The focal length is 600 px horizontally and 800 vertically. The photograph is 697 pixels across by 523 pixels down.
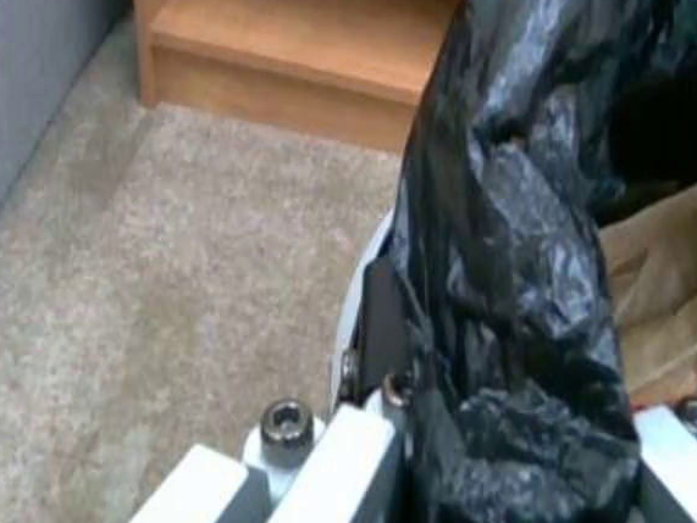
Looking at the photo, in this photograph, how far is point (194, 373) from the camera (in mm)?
459

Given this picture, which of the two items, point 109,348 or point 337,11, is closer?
point 109,348

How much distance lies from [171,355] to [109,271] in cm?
8.9

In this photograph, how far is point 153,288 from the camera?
503 mm

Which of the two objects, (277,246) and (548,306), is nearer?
(548,306)

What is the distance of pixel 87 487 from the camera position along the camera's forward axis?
398mm

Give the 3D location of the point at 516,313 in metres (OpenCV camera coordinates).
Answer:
(0.025, 0.006, 0.087)

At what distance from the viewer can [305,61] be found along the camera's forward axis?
62.0 cm

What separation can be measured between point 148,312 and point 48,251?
0.323 feet

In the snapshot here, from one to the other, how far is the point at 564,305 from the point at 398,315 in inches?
1.32

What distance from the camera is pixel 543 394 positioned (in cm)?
8.5

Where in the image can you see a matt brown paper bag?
(693, 279)

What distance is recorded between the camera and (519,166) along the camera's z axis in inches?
3.70

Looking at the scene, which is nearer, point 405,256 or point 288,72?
point 405,256

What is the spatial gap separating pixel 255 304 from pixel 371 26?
1.009 ft

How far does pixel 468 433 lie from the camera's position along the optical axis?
0.084m

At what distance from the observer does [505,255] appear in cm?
8.9

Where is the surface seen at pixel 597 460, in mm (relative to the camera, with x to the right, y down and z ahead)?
(34, 21, 80)
